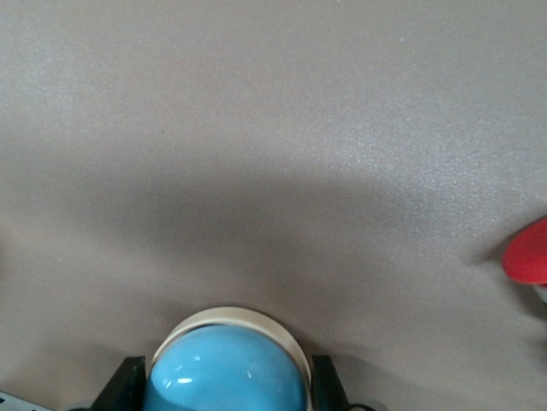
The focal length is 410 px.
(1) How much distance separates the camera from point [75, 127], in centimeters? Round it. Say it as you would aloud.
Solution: Seventeen centimetres.
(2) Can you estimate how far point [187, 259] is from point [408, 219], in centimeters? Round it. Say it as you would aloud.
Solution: Nine centimetres.
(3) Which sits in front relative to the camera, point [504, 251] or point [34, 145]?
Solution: Point [504, 251].
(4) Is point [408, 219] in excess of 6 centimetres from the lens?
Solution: Yes.
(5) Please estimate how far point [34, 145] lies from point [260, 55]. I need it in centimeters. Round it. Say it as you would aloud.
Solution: Ten centimetres.
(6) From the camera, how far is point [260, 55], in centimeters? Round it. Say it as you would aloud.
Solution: Fifteen centimetres.
